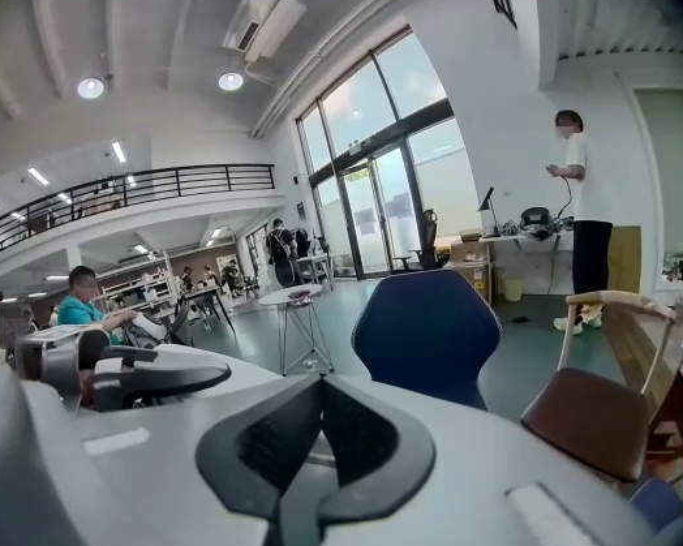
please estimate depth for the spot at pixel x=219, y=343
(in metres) 2.24 m
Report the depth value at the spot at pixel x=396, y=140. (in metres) 2.95 m
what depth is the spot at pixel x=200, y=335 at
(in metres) 2.60 m
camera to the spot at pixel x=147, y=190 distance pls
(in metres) 2.89 m
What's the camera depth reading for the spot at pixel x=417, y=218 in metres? 3.10 m
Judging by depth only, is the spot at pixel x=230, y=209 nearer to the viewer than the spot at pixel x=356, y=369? nope
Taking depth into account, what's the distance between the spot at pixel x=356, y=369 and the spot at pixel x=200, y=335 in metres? 2.69 m
